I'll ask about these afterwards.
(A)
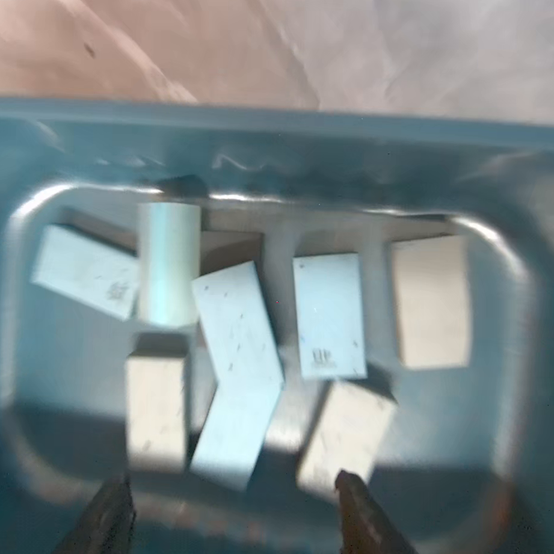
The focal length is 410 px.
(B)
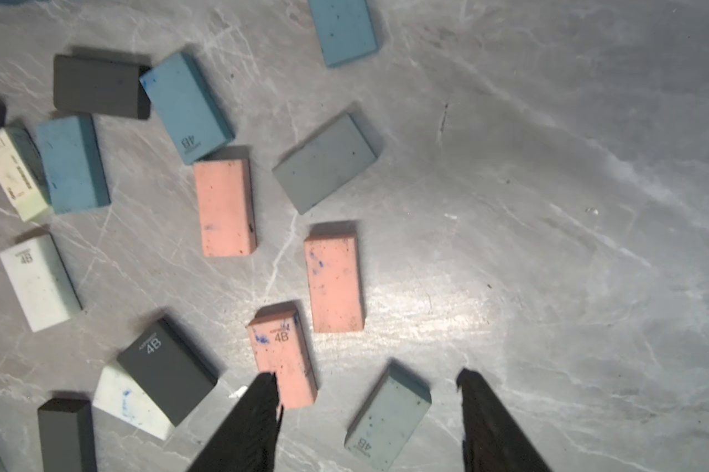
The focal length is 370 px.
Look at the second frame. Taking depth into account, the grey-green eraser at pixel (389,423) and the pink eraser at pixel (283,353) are 6 centimetres apart.
